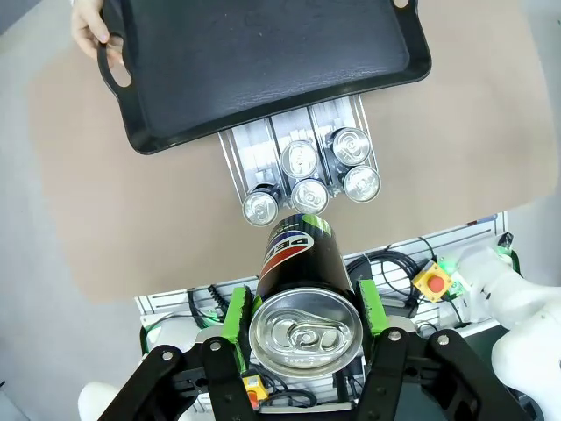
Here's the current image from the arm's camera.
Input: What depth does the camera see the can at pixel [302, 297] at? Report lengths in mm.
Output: The depth is 128 mm.
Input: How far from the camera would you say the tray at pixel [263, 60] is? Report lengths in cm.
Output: Close to 38.2 cm.
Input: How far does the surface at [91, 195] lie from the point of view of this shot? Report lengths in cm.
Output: Estimated at 61.5 cm.
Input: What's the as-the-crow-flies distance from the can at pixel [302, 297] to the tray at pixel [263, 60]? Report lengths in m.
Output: About 0.347 m, straight-line.
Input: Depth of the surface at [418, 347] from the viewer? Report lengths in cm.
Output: It's about 9.7 cm away.
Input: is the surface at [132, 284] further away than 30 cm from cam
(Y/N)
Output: Y
